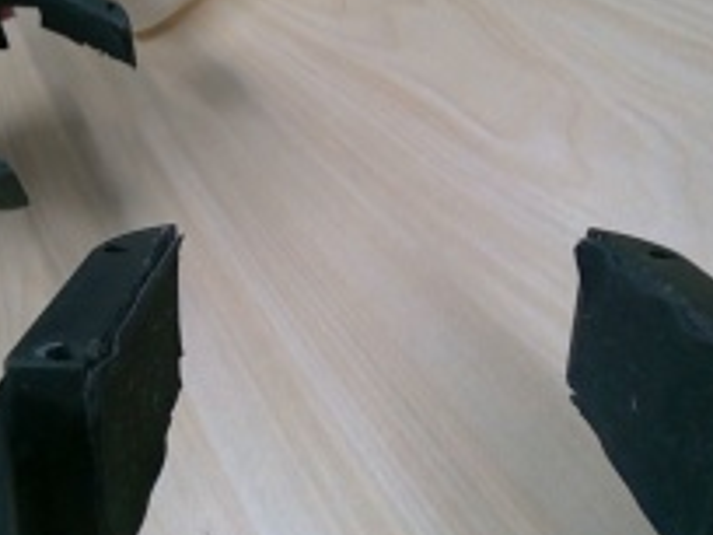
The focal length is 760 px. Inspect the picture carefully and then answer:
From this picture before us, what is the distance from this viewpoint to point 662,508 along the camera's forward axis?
0.286ft

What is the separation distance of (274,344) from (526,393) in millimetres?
76

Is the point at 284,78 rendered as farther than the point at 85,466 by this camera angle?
Yes

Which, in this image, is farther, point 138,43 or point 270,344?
point 138,43

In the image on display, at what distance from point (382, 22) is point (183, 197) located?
0.105 metres

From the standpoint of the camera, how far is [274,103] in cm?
29.6

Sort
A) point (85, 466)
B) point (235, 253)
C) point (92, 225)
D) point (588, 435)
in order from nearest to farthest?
point (85, 466) → point (588, 435) → point (235, 253) → point (92, 225)

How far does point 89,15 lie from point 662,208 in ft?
0.639

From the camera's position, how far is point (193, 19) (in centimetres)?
36.1

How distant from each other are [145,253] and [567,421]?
12.1cm

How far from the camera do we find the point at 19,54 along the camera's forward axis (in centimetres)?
42.2

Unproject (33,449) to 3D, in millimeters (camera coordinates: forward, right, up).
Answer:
(69, -30, -17)

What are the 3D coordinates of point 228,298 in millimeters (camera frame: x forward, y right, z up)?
(244, -41, -10)

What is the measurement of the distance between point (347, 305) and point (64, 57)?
26.4cm

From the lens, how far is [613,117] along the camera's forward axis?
225 millimetres

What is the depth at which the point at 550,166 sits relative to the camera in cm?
22.4

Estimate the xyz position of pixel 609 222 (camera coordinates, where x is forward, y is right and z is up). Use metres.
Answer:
(0.206, 0.067, 0.012)

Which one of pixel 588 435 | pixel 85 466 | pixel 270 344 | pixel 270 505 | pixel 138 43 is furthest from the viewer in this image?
pixel 138 43

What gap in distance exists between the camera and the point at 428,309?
0.696ft

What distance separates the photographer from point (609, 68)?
0.237 meters

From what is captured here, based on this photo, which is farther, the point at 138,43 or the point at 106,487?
the point at 138,43

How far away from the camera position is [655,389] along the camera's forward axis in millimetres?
88

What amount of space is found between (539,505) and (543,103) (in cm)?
12.5
